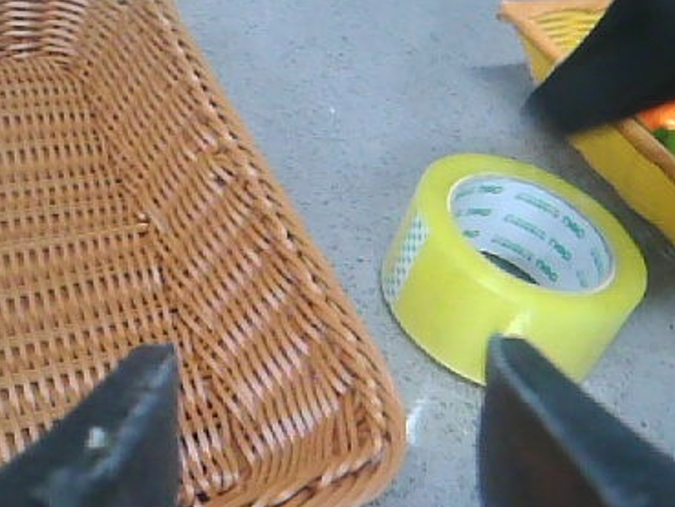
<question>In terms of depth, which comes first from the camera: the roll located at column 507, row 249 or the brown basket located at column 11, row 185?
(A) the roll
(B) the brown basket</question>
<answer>B</answer>
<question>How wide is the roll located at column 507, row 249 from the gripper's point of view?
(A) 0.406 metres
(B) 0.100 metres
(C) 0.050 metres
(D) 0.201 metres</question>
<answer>B</answer>
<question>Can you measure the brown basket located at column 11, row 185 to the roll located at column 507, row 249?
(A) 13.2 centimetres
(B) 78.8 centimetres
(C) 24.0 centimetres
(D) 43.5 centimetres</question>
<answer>C</answer>
